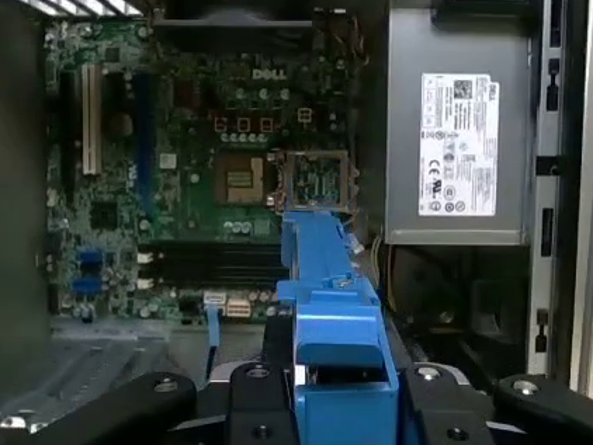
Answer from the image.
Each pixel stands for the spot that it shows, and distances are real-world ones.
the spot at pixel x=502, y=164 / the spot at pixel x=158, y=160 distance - 10.5 inches
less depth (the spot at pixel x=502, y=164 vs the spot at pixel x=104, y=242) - The spot at pixel x=502, y=164
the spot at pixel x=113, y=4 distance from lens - 15.6 inches
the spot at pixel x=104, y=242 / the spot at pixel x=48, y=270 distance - 2.0 inches
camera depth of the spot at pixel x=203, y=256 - 17.8 inches
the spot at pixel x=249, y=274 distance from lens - 17.8 inches
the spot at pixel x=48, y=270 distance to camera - 17.8 inches
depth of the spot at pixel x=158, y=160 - 17.6 inches
